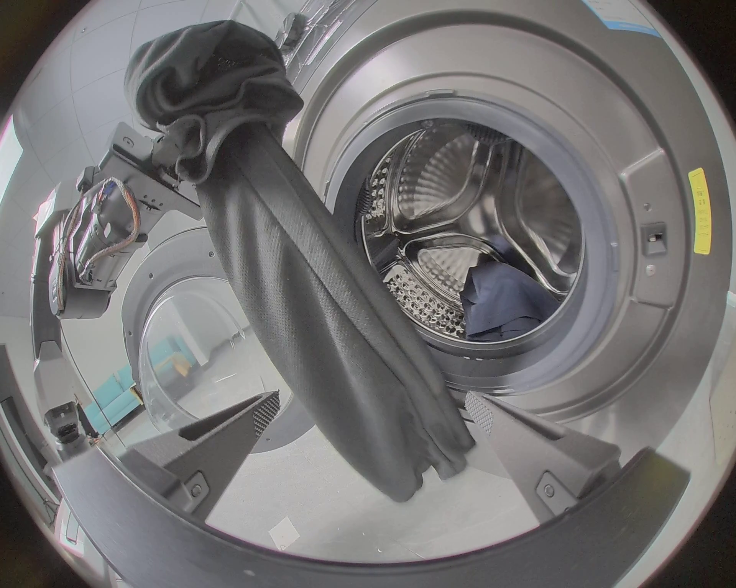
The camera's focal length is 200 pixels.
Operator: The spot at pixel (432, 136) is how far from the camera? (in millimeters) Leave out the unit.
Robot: 354
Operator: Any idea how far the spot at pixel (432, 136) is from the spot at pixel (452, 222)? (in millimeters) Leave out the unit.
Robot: 201
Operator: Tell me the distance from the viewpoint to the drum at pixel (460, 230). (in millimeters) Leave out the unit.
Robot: 412
